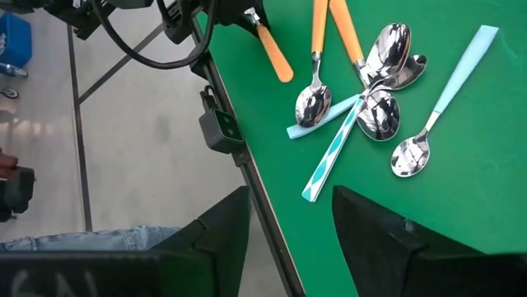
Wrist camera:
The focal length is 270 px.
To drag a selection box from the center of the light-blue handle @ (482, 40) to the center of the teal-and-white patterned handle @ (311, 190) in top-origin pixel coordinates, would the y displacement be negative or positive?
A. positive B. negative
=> A
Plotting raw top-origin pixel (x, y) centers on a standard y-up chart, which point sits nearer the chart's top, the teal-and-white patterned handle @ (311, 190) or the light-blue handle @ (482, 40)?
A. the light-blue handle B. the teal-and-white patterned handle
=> B
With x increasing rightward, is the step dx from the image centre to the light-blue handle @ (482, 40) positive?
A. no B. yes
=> B
